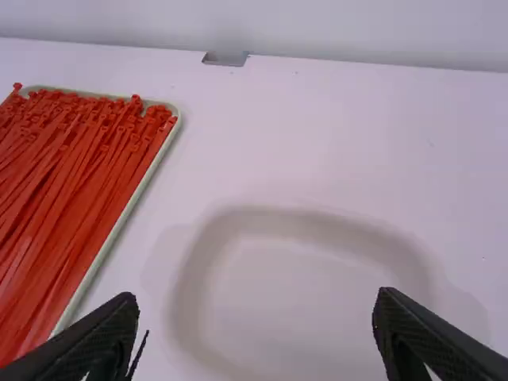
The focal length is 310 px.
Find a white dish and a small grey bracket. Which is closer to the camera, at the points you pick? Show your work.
White dish: pixel (309, 278), depth ≈ 26.0 cm
Small grey bracket: pixel (226, 58), depth ≈ 46.3 cm
Comparison: 26.0 < 46.3
Answer: white dish
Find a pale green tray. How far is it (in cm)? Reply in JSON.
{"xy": [128, 209], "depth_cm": 30.6}
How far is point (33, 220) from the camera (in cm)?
30.5
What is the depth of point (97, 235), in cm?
29.5
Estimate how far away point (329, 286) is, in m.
0.254
